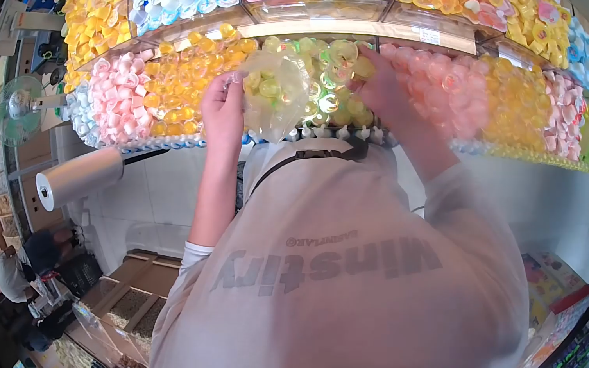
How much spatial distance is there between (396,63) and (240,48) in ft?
1.285

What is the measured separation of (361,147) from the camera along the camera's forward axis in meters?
0.454

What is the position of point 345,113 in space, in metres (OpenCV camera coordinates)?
(0.124, -0.176, 0.570)

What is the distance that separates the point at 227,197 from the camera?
369 mm

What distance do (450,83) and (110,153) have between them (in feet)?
2.912

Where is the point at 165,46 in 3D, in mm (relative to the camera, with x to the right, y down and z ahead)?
(-369, -400, 536)

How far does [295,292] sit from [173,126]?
0.553 metres

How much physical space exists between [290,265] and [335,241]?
2.26 inches

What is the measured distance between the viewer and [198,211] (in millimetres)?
371

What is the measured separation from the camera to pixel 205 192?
355mm

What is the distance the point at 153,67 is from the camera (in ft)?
1.761

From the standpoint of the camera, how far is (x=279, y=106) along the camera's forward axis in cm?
54.6

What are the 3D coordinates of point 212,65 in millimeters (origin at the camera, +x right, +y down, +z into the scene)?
(-202, -294, 518)

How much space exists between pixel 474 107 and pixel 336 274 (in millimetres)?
537

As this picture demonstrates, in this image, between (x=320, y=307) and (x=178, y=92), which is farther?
(x=178, y=92)

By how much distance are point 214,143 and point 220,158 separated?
23 millimetres

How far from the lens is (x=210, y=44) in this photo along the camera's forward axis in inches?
19.91

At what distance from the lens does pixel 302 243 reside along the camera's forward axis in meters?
0.257

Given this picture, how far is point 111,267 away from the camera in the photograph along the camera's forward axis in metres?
1.802
